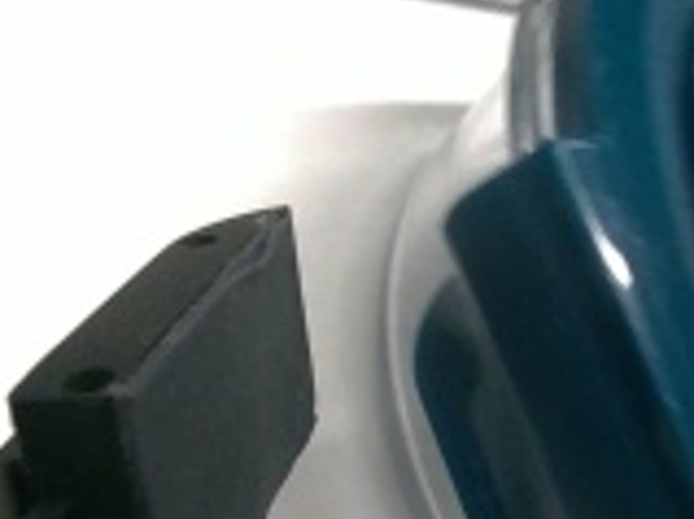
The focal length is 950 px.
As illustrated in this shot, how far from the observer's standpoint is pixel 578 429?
0.082 meters

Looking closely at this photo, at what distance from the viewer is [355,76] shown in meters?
0.190

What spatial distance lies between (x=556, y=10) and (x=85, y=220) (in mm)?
77

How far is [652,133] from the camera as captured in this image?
0.331 ft

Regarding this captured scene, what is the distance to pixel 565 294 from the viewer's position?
83 mm

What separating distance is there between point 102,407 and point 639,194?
5.2cm

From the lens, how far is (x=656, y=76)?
0.355 ft

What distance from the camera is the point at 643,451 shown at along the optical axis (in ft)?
0.254

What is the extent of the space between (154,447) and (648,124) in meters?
0.062

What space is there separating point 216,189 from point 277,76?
0.096 ft

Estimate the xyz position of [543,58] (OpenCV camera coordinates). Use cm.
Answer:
(2.3, -2.3, 10.8)

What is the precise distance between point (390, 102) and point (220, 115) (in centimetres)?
3.7

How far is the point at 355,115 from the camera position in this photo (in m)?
0.185

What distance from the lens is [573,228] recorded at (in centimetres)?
8.2

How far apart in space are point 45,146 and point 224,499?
8.3cm

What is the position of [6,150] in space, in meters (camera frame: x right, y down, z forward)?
(-0.046, -0.015, 0.149)

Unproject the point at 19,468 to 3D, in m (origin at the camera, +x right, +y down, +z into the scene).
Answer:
(-0.022, 0.015, 0.074)

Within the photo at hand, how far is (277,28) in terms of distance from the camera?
0.185 metres
